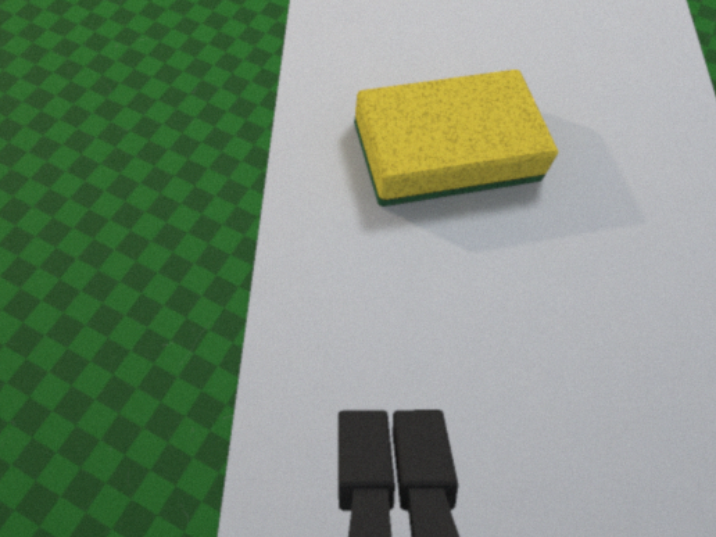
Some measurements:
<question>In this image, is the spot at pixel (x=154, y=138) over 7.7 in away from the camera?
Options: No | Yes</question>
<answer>Yes</answer>
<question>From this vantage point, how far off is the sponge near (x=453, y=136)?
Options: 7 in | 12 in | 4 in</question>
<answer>12 in</answer>
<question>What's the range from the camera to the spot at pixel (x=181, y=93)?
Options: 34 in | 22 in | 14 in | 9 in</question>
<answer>14 in</answer>
